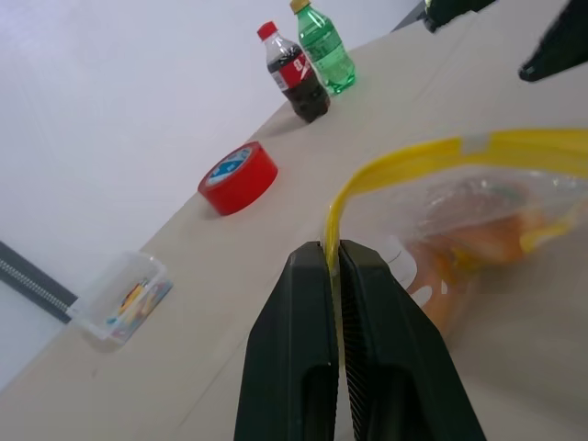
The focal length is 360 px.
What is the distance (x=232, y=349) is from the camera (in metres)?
0.275

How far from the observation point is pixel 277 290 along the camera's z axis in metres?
0.074

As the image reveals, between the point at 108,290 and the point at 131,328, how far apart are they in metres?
0.094

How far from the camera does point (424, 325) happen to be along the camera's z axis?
0.213ft

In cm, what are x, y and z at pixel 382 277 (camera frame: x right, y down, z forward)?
(1.8, 1.1, 7.3)

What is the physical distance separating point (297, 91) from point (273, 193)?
0.182 metres

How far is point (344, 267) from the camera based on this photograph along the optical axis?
8.3 centimetres

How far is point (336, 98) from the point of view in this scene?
60.0 centimetres

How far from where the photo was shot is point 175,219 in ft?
2.000

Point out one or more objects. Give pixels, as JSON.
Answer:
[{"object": "yellow seal strip", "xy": [432, 156]}]

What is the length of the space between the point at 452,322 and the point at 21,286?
705 millimetres

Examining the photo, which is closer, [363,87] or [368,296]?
[368,296]

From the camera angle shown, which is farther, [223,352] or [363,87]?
[363,87]

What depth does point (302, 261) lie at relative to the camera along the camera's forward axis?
0.079m

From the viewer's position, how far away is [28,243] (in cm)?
63.6

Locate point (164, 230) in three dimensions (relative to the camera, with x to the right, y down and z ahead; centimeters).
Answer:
(-21.5, 1.2, 60.2)

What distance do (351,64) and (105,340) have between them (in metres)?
0.535
